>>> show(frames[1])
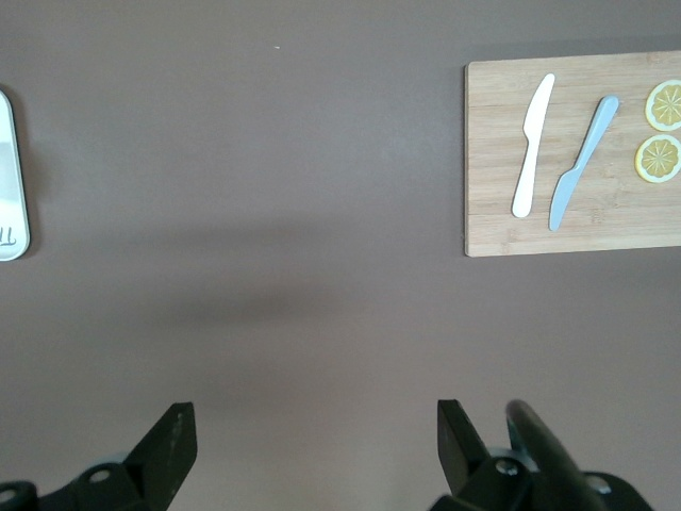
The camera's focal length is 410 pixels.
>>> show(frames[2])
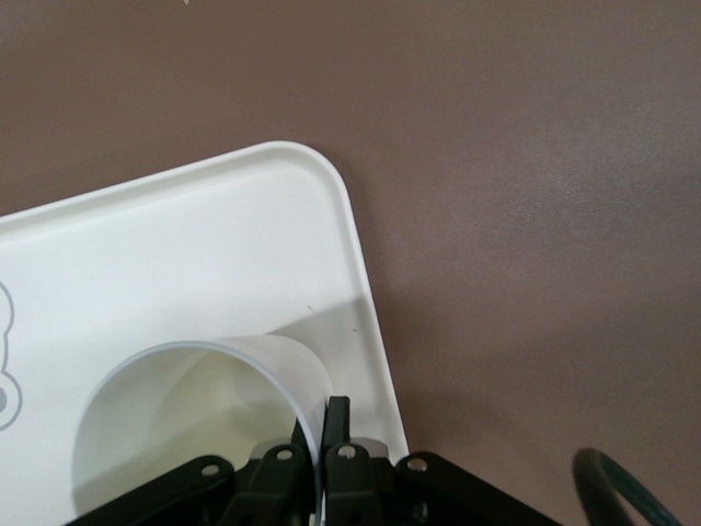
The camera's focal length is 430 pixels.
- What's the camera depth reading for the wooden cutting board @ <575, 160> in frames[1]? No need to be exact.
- 20 in, roughly.
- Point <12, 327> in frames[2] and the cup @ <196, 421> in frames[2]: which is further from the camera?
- Point <12, 327> in frames[2], it's more distant.
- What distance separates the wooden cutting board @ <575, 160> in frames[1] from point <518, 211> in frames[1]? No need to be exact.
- Straight line: 4 in.
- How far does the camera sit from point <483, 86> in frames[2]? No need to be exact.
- Somewhere near 8 in.
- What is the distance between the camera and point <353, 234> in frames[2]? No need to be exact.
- About 8 in.
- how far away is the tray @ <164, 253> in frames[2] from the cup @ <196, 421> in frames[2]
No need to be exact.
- ~3 in
